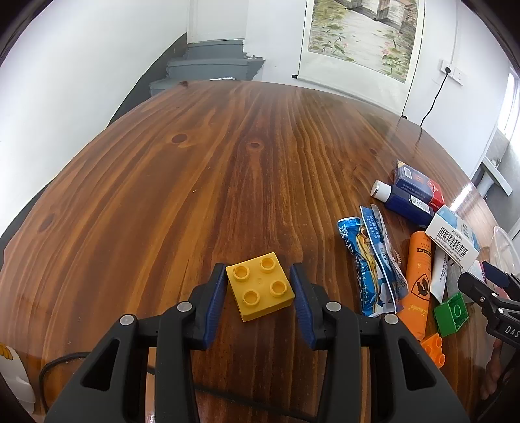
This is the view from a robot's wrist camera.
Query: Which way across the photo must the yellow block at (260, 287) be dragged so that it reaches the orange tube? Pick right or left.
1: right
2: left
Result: 1
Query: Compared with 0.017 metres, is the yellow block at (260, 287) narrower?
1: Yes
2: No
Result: 2
